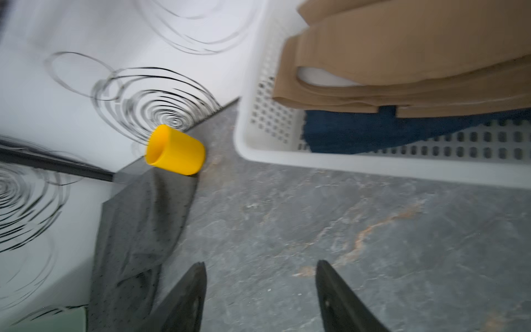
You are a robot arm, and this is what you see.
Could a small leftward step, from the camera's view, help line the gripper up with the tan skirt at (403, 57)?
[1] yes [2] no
[2]
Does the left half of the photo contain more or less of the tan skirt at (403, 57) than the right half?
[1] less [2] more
[1]
